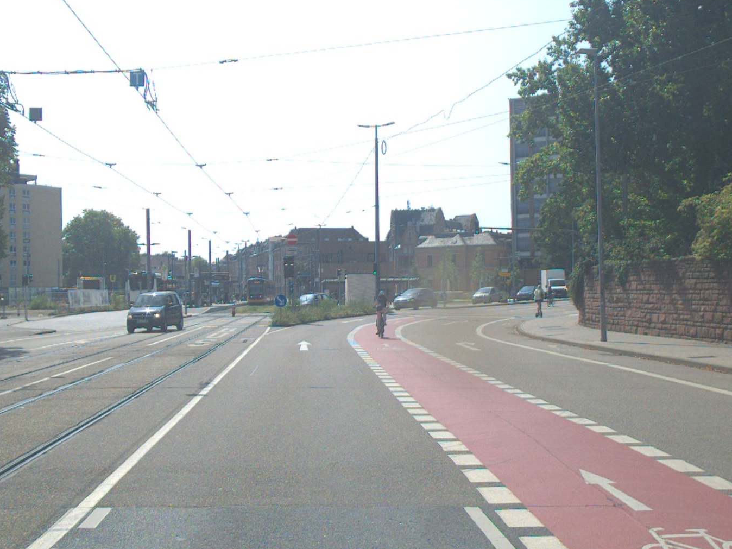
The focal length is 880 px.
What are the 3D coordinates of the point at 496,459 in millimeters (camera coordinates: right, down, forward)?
(1198, 1624, 8069)

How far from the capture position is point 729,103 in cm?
3066

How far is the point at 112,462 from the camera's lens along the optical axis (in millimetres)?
8008

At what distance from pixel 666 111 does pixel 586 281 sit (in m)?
8.33

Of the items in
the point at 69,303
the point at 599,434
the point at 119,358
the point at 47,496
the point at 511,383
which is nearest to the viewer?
the point at 47,496

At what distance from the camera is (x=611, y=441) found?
8.93 meters

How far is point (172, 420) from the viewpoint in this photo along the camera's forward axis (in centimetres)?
1085

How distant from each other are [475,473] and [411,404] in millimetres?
4676

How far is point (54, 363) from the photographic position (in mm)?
20810

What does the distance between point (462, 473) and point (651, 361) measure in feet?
45.5

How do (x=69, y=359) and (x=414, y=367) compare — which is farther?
(x=69, y=359)

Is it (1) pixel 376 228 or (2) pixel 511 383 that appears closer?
(2) pixel 511 383

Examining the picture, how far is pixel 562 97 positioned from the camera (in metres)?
31.7

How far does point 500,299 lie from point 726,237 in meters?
54.9

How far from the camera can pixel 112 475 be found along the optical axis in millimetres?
7342

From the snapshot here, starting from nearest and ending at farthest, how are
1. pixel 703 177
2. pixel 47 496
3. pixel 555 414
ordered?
1. pixel 47 496
2. pixel 555 414
3. pixel 703 177

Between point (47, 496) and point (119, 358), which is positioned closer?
point (47, 496)

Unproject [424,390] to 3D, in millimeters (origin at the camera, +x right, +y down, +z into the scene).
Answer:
(950, 1781, 14084)

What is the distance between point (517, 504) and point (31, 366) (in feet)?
52.3

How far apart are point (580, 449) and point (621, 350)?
51.1ft

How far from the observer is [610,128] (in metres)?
30.6

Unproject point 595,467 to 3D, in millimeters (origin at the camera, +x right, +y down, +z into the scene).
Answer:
(1994, 1600, 7633)

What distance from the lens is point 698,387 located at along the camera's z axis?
14.9 meters
